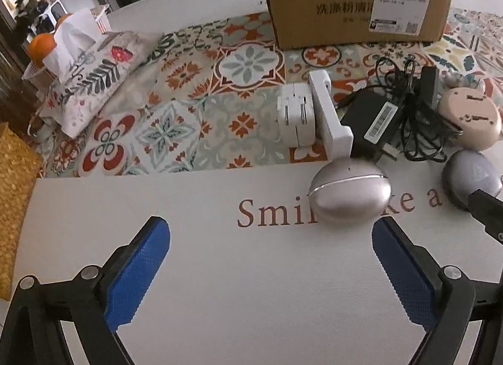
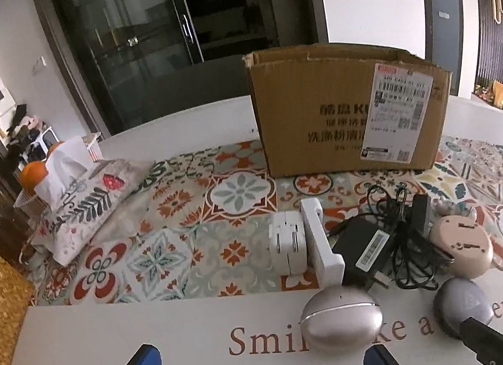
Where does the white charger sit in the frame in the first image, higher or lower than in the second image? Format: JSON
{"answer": "higher"}
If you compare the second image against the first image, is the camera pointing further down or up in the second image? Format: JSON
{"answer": "up"}
